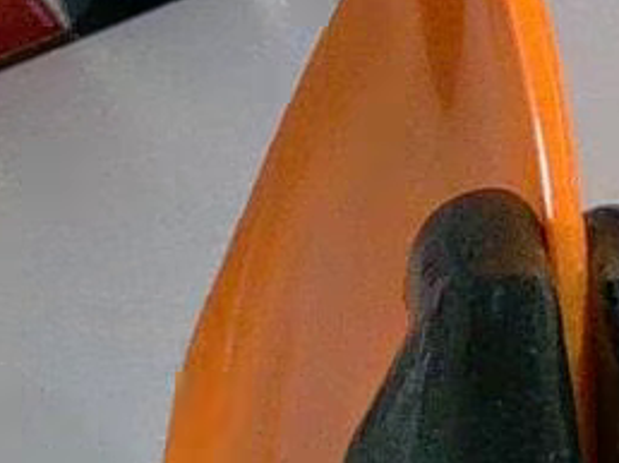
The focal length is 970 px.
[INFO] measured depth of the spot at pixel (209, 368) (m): 0.286
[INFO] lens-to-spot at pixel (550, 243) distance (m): 0.086
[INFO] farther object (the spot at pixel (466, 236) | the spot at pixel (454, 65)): spot at pixel (454, 65)
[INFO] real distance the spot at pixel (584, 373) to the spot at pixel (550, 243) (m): 0.014
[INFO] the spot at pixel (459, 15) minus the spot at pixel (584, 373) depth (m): 0.078
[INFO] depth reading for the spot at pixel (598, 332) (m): 0.076
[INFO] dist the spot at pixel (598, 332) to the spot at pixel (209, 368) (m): 0.217
